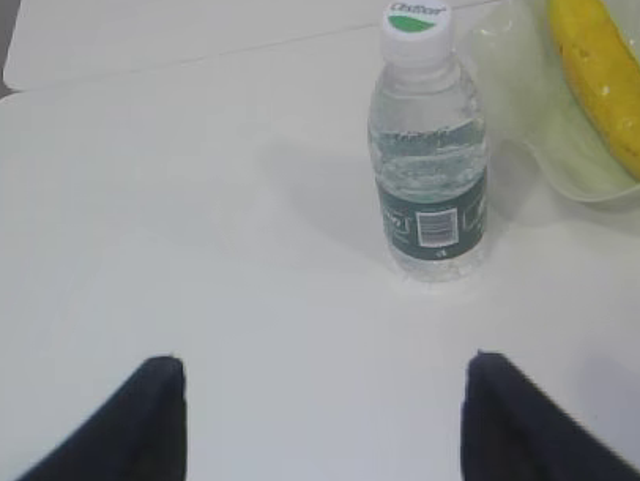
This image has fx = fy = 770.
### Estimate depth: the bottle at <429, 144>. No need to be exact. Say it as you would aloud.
three hundred sixty millimetres

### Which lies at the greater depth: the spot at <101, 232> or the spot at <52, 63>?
the spot at <52, 63>

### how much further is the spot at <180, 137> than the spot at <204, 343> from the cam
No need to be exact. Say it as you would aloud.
one hundred three millimetres

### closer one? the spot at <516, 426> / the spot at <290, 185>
the spot at <516, 426>

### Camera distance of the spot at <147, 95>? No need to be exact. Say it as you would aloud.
five hundred eighty-nine millimetres

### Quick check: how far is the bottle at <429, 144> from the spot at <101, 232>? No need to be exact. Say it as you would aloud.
two hundred fifty-four millimetres

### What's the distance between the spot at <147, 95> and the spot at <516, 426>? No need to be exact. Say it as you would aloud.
five hundred thirty-four millimetres

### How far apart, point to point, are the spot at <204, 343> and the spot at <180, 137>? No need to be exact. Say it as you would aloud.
one hundred seventy-two millimetres

